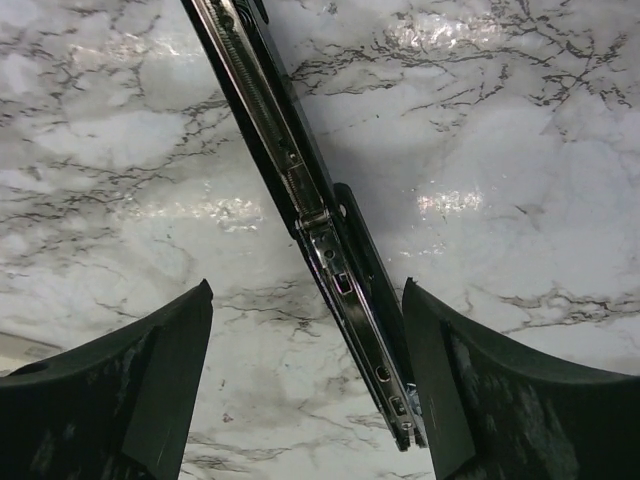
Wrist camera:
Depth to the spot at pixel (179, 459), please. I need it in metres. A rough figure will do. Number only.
0.11
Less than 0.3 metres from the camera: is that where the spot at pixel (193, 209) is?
yes
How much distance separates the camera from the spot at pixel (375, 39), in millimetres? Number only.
159
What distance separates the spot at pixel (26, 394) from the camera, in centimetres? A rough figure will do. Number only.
6
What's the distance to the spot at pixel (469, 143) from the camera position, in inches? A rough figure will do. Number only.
7
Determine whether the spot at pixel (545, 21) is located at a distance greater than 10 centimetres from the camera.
yes
